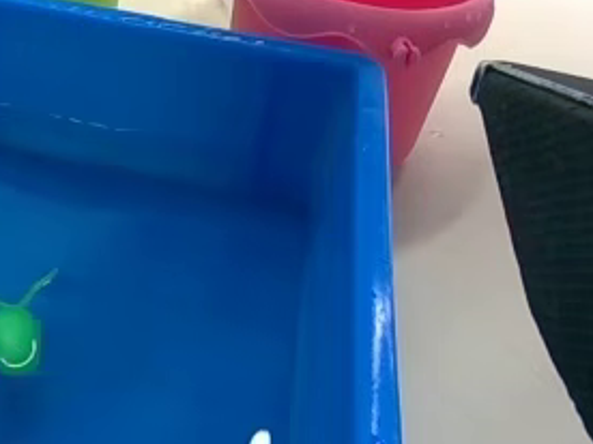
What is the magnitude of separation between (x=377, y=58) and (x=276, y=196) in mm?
63

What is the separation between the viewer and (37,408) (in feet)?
0.759

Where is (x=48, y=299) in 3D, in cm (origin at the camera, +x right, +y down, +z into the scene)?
(-7.9, 2.5, 26.3)

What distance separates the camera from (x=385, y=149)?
10.16 inches

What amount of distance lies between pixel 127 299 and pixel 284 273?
5.7cm

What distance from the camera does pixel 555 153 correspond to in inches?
3.44

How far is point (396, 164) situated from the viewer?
1.241ft

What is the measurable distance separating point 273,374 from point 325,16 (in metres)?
0.131

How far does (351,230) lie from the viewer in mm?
232

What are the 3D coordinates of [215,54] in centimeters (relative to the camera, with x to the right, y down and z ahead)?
(-2.9, -5.9, 29.6)

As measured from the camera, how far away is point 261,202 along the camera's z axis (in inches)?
12.72

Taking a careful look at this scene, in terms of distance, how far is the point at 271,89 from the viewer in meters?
0.301

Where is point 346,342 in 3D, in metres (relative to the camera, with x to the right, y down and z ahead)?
(0.011, 0.027, 0.204)

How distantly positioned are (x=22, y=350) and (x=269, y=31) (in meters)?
0.155

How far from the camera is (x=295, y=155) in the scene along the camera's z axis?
0.313 m

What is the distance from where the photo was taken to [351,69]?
296mm
